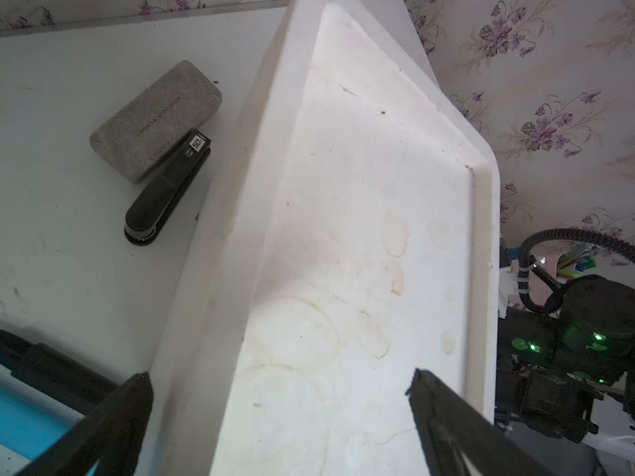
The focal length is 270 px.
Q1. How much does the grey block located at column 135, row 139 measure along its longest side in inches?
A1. 6.3 in

